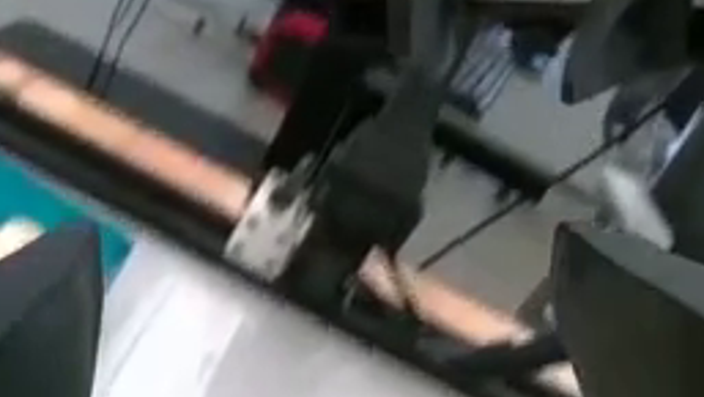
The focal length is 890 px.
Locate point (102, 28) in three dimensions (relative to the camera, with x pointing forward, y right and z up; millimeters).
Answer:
(3499, -1020, 691)

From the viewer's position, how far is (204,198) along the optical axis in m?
0.82

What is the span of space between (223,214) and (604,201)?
110.9 centimetres

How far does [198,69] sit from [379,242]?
114.26 inches

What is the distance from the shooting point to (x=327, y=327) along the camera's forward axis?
76.5 cm

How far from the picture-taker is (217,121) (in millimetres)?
3141

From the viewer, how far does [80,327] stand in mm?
94

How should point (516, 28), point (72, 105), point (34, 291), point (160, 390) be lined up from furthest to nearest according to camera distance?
1. point (72, 105)
2. point (160, 390)
3. point (516, 28)
4. point (34, 291)

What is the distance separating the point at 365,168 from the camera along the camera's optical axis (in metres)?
0.71

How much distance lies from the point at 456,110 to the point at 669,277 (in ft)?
3.92

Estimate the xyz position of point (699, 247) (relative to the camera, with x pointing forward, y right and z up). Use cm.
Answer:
(193.6, 70.9, -9.7)

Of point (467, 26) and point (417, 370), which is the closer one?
point (467, 26)

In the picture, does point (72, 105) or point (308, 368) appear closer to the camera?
point (308, 368)

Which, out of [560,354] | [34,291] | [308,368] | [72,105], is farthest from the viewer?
[72,105]

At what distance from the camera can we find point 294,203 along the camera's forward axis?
88.8cm

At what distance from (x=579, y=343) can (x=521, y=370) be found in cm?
69.4

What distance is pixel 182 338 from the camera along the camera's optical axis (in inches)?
25.79

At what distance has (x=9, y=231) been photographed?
595 mm

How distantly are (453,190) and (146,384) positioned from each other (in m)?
0.78

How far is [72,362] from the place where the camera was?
9.1 centimetres

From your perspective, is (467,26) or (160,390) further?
(160,390)

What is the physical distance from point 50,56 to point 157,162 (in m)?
2.39

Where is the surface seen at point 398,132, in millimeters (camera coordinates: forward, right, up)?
(723, 35, 54)
